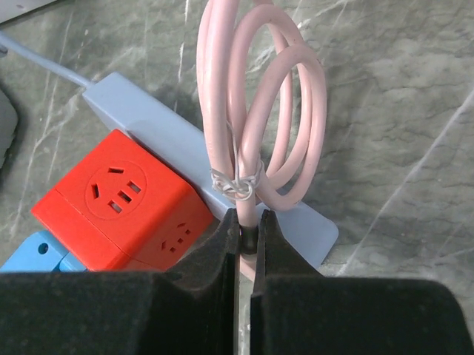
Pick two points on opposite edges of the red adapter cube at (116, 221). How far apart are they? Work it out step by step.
Real size ≈ 5.8 cm
Edges: (79, 260), (169, 169)
Apparent size = √((169 − 79)² + (260 − 169)²) = 128 px
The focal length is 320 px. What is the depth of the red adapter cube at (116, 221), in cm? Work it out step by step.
Distance from the camera = focal length × real size / apparent size = 320 × 5.8 / 128 = 14.5 cm
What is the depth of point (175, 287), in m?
0.04
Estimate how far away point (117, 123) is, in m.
0.18
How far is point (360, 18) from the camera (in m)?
0.17
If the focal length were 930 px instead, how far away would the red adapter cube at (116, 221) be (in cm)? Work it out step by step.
Distance from the camera = focal length × real size / apparent size = 930 × 5.8 / 128 = 42.1 cm
